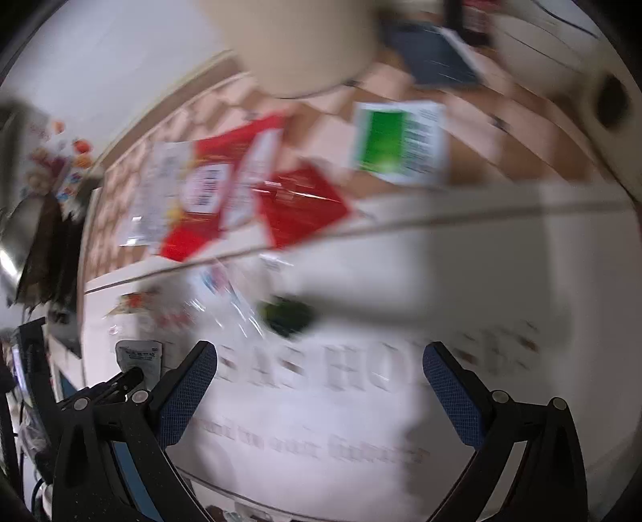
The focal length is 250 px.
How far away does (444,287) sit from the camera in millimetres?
136

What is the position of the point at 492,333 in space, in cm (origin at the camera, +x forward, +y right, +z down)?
(12.0, 10.3, 3.7)

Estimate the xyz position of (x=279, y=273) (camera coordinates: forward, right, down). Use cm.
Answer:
(17.6, -3.0, 0.1)

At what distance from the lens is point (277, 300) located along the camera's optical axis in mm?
172

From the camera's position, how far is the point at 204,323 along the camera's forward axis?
193mm

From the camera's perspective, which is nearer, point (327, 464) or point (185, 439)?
point (327, 464)

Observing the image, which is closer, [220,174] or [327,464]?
[327,464]

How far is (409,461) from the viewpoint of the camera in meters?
0.119

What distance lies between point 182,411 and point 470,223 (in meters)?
0.180

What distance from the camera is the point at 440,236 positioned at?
0.466ft

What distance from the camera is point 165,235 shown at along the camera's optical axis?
23.8 cm

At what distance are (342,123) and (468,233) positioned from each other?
137mm

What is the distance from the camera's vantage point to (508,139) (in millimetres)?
131

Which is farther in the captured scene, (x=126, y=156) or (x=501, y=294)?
(x=126, y=156)

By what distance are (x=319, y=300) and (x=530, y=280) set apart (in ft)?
0.464

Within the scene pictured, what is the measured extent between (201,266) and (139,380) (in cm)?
15.9

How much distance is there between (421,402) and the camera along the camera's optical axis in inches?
4.97
